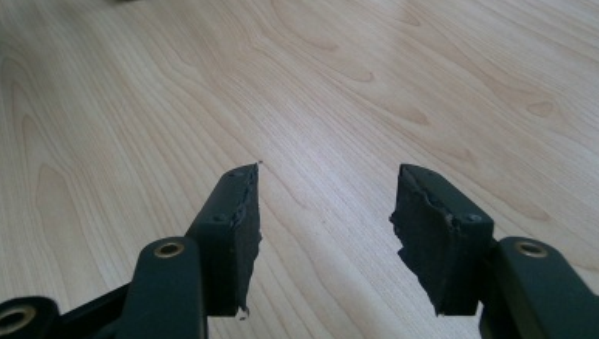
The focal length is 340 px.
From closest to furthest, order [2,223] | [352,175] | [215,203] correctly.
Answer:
[215,203]
[352,175]
[2,223]

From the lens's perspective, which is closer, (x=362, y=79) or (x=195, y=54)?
(x=362, y=79)

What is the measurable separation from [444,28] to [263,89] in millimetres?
142

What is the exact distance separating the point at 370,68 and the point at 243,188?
7.32 inches

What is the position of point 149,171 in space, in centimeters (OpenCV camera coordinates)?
(-10.0, 0.1, 22.4)

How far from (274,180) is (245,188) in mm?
123

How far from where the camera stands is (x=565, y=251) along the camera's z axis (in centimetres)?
16.4

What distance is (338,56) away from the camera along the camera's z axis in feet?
0.825

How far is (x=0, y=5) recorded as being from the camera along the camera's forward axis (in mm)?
358

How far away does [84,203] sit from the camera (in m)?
0.219

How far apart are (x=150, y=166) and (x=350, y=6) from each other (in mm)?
200

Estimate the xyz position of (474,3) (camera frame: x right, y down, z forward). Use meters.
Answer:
(0.135, -0.128, 0.258)

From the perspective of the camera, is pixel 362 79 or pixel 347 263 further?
pixel 362 79

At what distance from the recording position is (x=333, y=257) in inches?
7.03

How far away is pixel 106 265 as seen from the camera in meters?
0.195

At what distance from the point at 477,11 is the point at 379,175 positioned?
0.529 ft

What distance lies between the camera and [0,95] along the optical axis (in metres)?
0.286

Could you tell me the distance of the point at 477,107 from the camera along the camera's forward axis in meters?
0.212

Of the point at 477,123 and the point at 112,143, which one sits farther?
the point at 112,143

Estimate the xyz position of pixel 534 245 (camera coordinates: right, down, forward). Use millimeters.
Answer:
(49, 16, 69)

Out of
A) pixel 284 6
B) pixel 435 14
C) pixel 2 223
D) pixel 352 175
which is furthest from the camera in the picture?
pixel 284 6

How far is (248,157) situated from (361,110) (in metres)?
0.080

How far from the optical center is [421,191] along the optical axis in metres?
0.087
